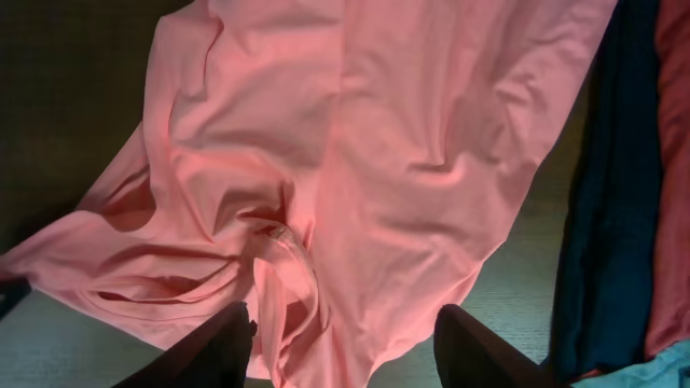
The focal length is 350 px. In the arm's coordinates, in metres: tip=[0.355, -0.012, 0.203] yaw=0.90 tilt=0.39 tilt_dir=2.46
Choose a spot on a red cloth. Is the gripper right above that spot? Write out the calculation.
Red cloth: at (670, 321)
Spot straight below the gripper: (341, 222)
Offset right in the picture ≈ 0.272 m
Offset up in the picture ≈ -0.077 m
Picture right, in the arm's axes = (cos(yaw), sin(yaw)) = (cos(0.90), sin(0.90)) = (0.622, 0.783)
Picture up, in the arm's axes = (-sin(yaw), cos(yaw)) = (-0.783, 0.622)
Move = offset right × picture right + offset up × picture up = 0.272 × (0.622, 0.783) + (-0.077) × (-0.783, 0.622) = (0.229, 0.165) m
Goal = tip + move = (0.355, -0.012) + (0.229, 0.165) = (0.584, 0.153) m
Distance to move = √(0.229² + 0.165²) = 0.282 m
Lined up (within 0.02 m)? 0.282 ≥ 0.02, so no
